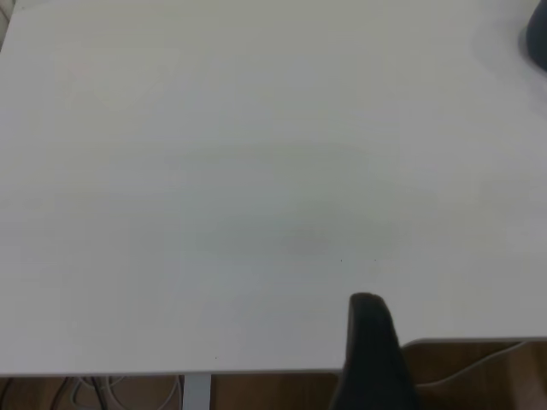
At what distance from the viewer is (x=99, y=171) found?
21.36 inches

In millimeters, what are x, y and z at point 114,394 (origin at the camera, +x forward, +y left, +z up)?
(1171, 366, -406)

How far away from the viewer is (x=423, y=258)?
49.2 centimetres

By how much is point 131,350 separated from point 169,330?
1.44 inches

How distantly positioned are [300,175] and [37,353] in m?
0.293

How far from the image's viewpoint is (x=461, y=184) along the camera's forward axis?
52.3cm

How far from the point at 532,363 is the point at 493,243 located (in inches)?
34.37

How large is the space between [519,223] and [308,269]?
0.206 metres

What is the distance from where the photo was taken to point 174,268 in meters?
0.495

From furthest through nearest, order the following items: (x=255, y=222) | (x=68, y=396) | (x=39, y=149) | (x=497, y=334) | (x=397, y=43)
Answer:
(x=68, y=396) > (x=397, y=43) > (x=39, y=149) > (x=255, y=222) > (x=497, y=334)

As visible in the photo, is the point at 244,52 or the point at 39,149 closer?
the point at 39,149

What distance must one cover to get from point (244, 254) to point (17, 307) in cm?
21.1

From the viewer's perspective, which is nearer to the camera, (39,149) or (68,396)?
(39,149)

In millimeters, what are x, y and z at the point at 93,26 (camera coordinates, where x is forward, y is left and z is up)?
(628, 220, 221)

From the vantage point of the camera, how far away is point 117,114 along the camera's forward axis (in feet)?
1.879

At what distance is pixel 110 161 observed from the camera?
547 mm

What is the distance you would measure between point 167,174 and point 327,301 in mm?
209

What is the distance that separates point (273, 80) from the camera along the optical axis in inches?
23.07

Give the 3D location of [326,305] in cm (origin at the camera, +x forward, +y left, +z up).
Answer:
(47.4, -4.2, -8.5)

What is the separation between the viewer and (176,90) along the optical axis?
584 mm

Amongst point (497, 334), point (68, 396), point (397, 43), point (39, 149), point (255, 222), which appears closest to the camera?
point (497, 334)

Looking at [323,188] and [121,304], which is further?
[323,188]

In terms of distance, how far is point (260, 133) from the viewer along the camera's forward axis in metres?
0.557
